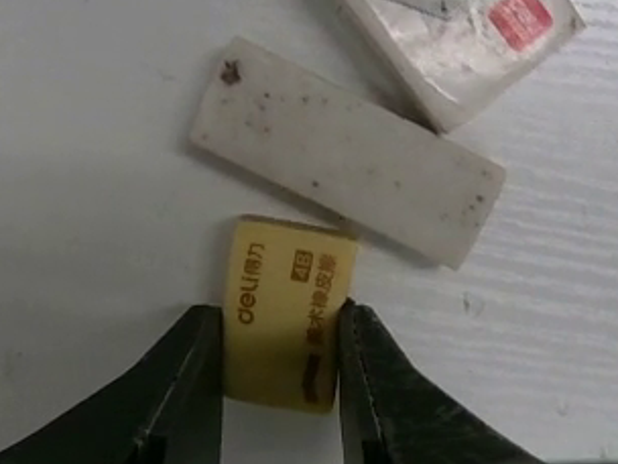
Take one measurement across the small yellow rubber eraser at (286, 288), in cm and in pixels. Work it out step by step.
Real size ≈ 3.4 cm
Edge pixels: (269, 406), (296, 222)
Size in the image = sqrt((296 - 269)^2 + (406 - 222)^2) = 186 px
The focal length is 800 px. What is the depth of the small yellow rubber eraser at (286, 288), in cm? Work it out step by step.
Distance = focal length * real size / size in the image = 800 * 3.4 / 186 = 14.6 cm
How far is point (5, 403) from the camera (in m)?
0.156
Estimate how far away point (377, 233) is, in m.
0.142
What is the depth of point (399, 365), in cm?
10.9
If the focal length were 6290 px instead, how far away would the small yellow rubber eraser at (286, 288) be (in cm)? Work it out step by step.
Distance = focal length * real size / size in the image = 6290 * 3.4 / 186 = 115.0 cm
